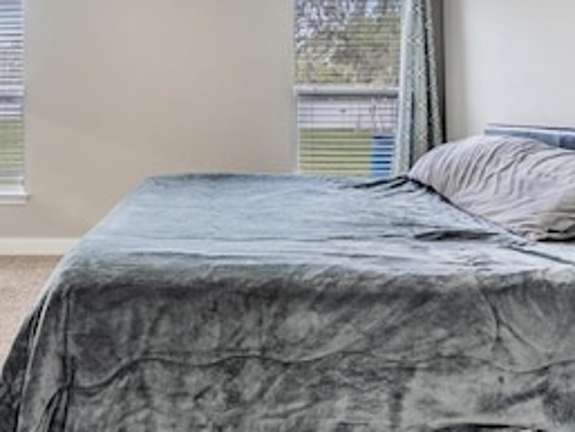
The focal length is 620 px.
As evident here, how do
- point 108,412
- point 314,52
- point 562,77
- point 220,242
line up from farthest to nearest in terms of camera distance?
point 314,52, point 562,77, point 220,242, point 108,412

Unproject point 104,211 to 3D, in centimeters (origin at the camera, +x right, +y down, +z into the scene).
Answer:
(-141, -4, 467)

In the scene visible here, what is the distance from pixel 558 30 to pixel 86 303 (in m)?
2.79

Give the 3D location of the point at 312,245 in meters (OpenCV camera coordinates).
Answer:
(0.06, 0.07, 1.92)

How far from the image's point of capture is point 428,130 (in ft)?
15.3

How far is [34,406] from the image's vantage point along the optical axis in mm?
1462

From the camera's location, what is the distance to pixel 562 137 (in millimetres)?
3066

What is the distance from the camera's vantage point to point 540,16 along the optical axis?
3.41 metres

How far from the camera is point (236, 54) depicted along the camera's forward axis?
454 centimetres

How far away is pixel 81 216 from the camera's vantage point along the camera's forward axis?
4.67 metres

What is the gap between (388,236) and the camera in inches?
82.9

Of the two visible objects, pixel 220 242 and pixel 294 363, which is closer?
pixel 294 363

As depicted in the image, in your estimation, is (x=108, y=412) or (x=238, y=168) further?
(x=238, y=168)

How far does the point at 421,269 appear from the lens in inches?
66.3

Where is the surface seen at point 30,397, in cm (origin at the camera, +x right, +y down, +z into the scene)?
(-61, 42, 146)

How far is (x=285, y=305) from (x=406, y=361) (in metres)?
0.31

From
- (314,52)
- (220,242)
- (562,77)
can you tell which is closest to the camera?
(220,242)

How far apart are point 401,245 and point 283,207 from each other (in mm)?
765

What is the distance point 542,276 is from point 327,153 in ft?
10.5

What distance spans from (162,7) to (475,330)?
3615 millimetres

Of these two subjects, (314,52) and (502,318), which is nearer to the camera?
(502,318)

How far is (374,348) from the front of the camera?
1600mm

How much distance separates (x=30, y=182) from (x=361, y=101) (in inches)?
102
